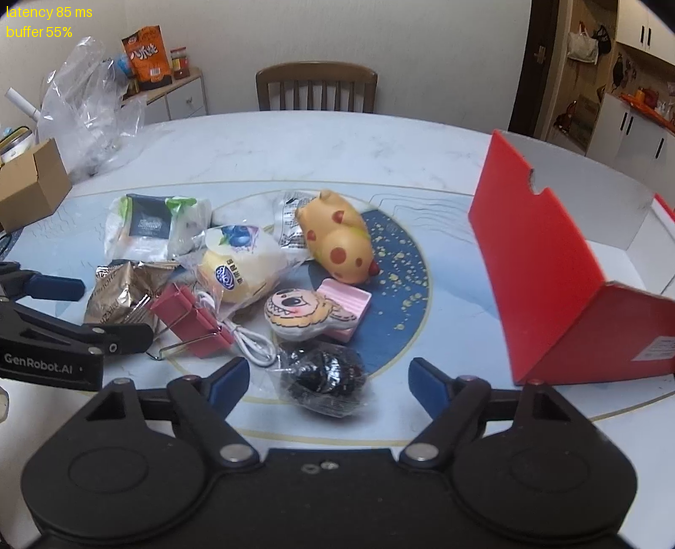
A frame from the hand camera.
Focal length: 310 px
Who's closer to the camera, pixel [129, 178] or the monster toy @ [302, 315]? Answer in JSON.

{"answer": "monster toy @ [302, 315]"}

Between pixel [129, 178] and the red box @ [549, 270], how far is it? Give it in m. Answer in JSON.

{"answer_m": 0.541}

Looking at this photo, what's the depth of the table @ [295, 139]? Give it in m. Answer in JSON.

{"answer_m": 0.458}

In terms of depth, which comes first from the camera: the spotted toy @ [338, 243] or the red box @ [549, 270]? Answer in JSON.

{"answer": "red box"}

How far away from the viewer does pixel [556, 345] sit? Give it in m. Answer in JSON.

{"answer_m": 0.150}

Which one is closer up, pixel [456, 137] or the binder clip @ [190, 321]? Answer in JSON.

{"answer": "binder clip @ [190, 321]"}

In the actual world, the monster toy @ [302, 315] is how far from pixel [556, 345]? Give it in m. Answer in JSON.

{"answer_m": 0.155}

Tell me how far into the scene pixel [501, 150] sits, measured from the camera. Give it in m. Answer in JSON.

{"answer_m": 0.234}

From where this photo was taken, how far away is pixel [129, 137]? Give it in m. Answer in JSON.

{"answer_m": 0.505}

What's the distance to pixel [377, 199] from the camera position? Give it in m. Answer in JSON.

{"answer_m": 0.341}

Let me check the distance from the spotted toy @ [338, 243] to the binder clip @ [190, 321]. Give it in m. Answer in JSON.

{"answer_m": 0.116}

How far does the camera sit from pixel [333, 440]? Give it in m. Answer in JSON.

{"answer_m": 0.171}

